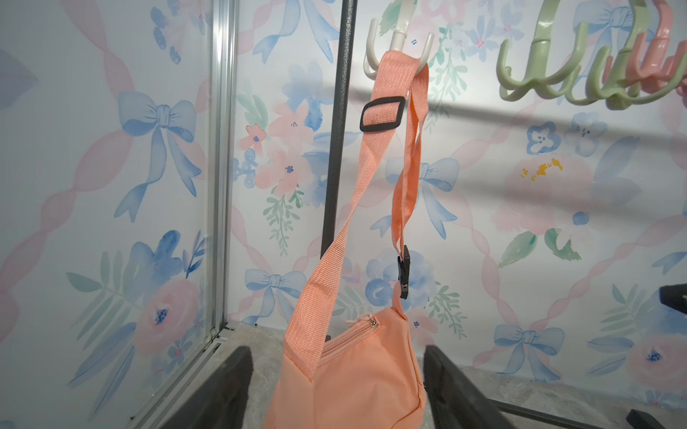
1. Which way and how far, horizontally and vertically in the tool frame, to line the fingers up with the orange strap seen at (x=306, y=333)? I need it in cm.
left: 2.6; down: 8.0
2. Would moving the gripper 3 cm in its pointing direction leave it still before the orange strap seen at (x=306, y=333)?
yes
